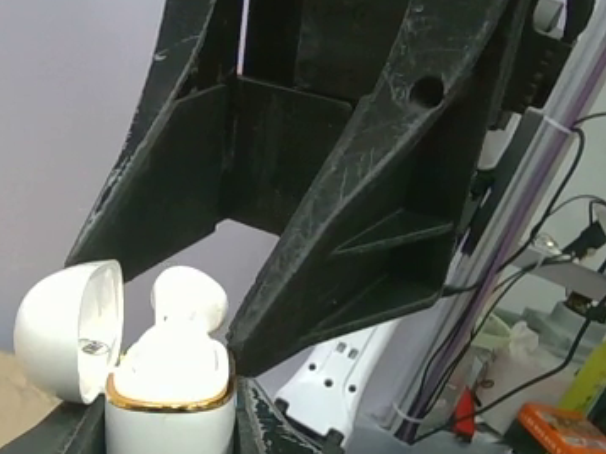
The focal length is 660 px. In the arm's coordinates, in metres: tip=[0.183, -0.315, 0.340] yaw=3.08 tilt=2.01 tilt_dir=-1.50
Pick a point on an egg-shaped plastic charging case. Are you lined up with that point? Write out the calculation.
Egg-shaped plastic charging case: at (168, 444)
Where the gripper would land if lowered vertically: (174, 390)
Gap right in the picture ≈ -0.004 m
Gap up in the picture ≈ -0.040 m
Picture right, in the arm's axes = (cos(yaw), sin(yaw)) = (cos(3.08), sin(3.08)) = (-0.998, 0.062)
Picture up, in the arm's axes = (-sin(yaw), cos(yaw)) = (-0.062, -0.998)
Move = gap right × picture right + gap up × picture up = -0.004 × (-0.998, 0.062) + (-0.040) × (-0.062, -0.998) = (0.006, 0.040) m
Goal = tip + move = (0.183, -0.315) + (0.006, 0.040) = (0.189, -0.275) m
Length of the move = √(0.006² + 0.040²) = 0.040 m
Lined up (within 0.02 m)? 0.040 ≥ 0.02, so no
